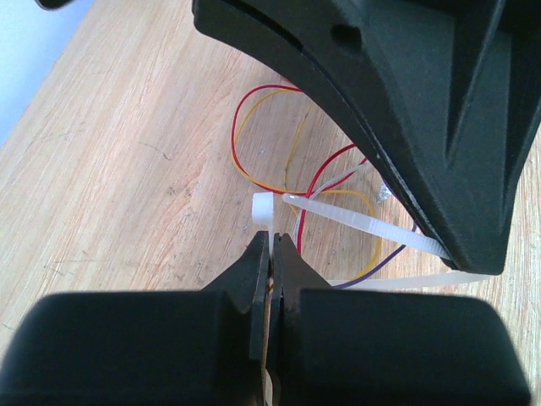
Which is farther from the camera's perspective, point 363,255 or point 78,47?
point 78,47

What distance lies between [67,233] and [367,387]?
0.37 m

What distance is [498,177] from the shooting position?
0.08 metres

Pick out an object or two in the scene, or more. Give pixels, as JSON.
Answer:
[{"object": "zip tie", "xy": [355, 222]}]

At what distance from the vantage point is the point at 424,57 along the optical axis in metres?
0.07

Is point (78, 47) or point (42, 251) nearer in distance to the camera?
point (42, 251)

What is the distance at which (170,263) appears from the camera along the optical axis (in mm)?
264

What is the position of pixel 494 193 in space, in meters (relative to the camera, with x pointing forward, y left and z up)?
(0.086, -0.059, 0.003)

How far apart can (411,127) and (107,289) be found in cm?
27.9

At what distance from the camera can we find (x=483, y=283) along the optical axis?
0.578 ft

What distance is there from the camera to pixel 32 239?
0.35 metres

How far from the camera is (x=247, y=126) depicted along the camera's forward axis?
29.8 cm

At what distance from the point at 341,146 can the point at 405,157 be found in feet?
0.57

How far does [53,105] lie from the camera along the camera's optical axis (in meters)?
0.46

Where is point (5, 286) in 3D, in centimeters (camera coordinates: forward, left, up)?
(32.9, 26.7, -8.3)

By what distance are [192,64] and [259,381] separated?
37.3 cm

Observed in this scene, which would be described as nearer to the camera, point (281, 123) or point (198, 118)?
point (281, 123)

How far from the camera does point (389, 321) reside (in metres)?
0.03
